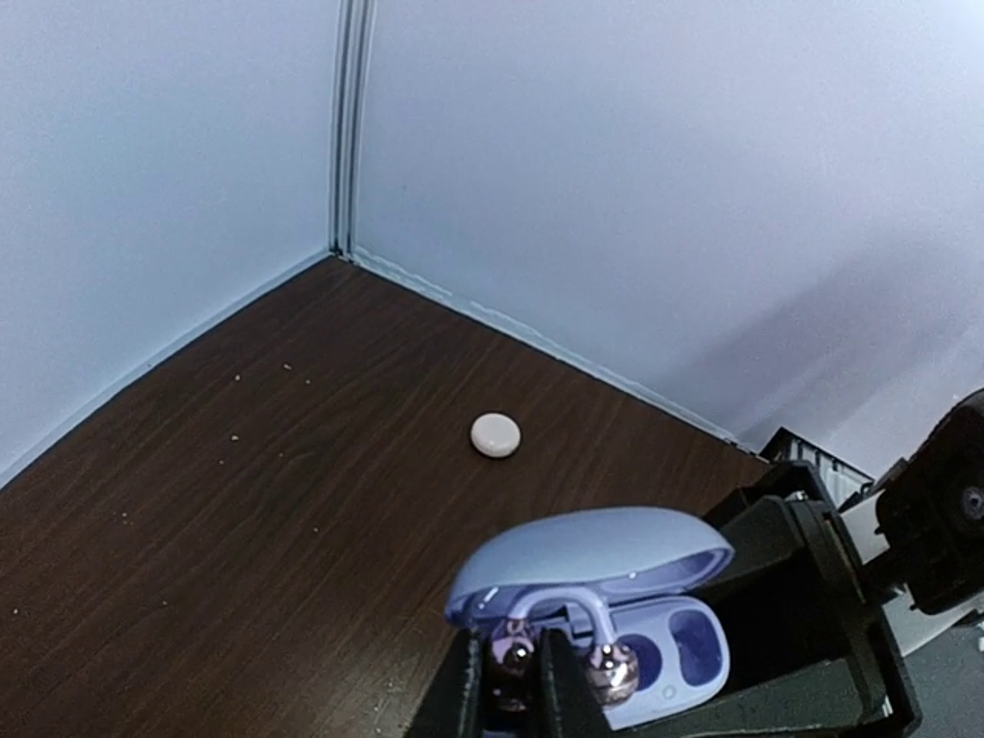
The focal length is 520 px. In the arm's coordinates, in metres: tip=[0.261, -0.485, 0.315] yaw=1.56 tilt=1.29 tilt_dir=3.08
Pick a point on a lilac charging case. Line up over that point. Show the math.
Lilac charging case: pixel (640, 557)
Where the gripper would land: below the image
Offset right in the image ≈ 0.023 m
Offset up in the image ≈ 0.015 m
Image right, in the arm's axes = (cos(yaw), sin(yaw)) = (cos(1.56), sin(1.56)) = (0.011, 1.000)
Image up, in the arm's axes = (-sin(yaw), cos(yaw)) = (-1.000, 0.011)
Move = offset right × image right + offset up × image up = 0.023 × (0.011, 1.000) + 0.015 × (-1.000, 0.011) = (-0.015, 0.023) m
Target = tip + move = (0.261, -0.485) + (-0.015, 0.023) = (0.246, -0.462) m
Distance to move = √((-0.015)² + 0.023²) = 0.027 m
Lined up already (within 0.02 m)? 0.027 ≥ 0.02, so no
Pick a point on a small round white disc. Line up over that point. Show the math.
Small round white disc: pixel (497, 437)
Where the gripper would land: below the image
Offset right in the image ≈ 0.036 m
Offset up in the image ≈ 0.319 m
Image right, in the arm's axes = (cos(yaw), sin(yaw)) = (cos(1.56), sin(1.56)) = (0.011, 1.000)
Image up, in the arm's axes = (-sin(yaw), cos(yaw)) = (-1.000, 0.011)
Move = offset right × image right + offset up × image up = 0.036 × (0.011, 1.000) + 0.319 × (-1.000, 0.011) = (-0.319, 0.040) m
Target = tip + move = (0.261, -0.485) + (-0.319, 0.040) = (-0.058, -0.445) m
Distance to move = √((-0.319)² + 0.040²) = 0.321 m
Lined up already (within 0.02 m)? 0.321 ≥ 0.02, so no
